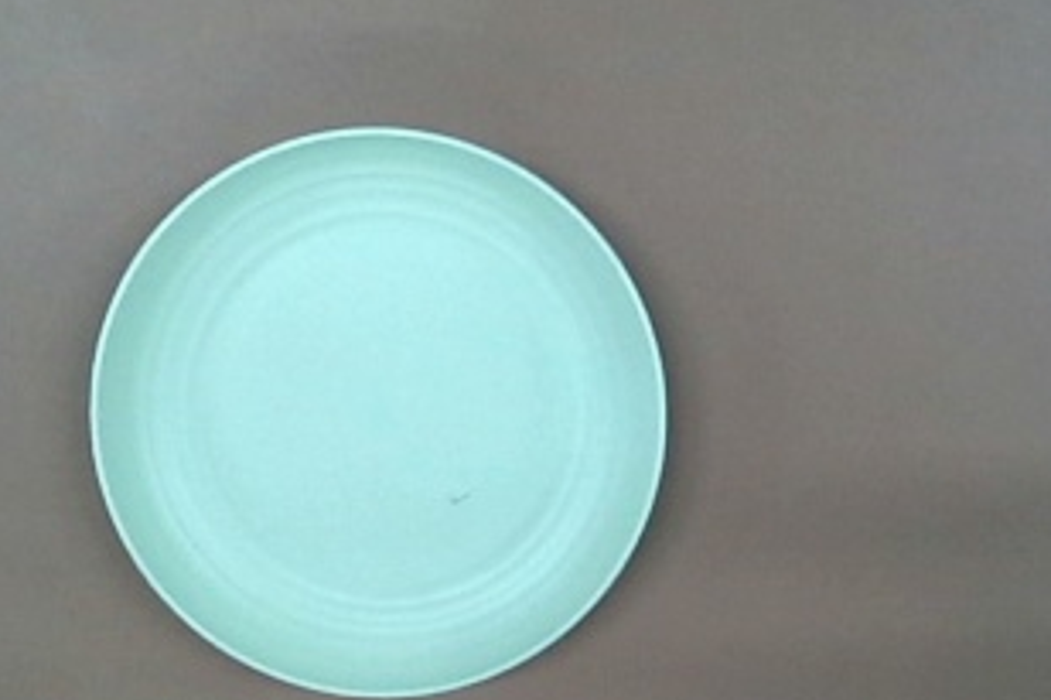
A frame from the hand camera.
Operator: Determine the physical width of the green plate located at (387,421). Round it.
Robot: approximately 23 centimetres
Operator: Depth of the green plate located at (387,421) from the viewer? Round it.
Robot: approximately 54 centimetres
